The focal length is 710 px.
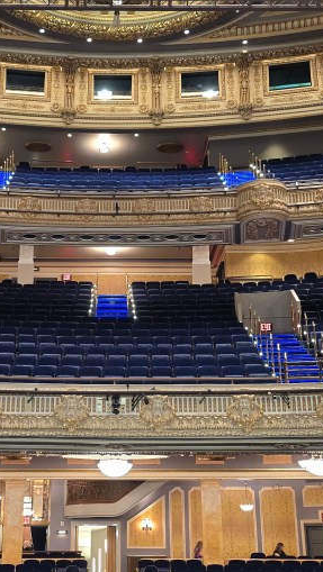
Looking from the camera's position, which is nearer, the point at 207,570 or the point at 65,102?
the point at 207,570

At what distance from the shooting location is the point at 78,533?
59.6ft

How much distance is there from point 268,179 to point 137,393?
985cm

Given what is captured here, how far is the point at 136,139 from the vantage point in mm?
24002

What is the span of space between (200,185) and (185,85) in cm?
452

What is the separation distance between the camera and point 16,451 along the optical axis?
40.2ft

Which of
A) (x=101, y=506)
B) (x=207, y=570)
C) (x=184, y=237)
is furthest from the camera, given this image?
(x=184, y=237)

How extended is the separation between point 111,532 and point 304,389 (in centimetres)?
807

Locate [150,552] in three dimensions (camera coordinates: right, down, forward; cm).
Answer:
(-29, 659, 1761)

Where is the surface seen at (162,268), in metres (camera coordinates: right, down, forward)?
(0.02, -0.60, 23.63)

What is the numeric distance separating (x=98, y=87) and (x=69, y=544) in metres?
14.6

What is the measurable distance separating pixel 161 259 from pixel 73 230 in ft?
13.1

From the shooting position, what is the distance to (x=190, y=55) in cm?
2307

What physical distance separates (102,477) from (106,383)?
14.3ft

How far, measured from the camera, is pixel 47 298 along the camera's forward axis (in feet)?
64.4

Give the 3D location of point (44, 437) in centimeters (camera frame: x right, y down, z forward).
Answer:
(-200, 259, 1205)

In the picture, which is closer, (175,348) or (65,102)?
(175,348)

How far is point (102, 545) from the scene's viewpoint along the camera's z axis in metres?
18.2

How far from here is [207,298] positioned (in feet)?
63.7

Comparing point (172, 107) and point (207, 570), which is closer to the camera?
point (207, 570)

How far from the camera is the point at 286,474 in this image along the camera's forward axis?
55.2 feet

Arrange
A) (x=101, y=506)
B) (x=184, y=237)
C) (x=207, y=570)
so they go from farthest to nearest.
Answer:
(x=184, y=237), (x=101, y=506), (x=207, y=570)

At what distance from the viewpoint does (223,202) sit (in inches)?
813
